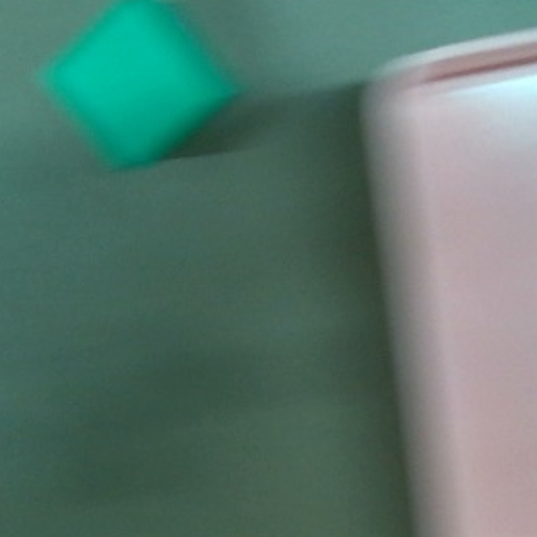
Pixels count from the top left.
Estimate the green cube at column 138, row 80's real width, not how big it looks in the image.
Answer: Somewhere near 5.7 centimetres.
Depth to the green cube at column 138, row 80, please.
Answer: I'd estimate 29.1 centimetres.
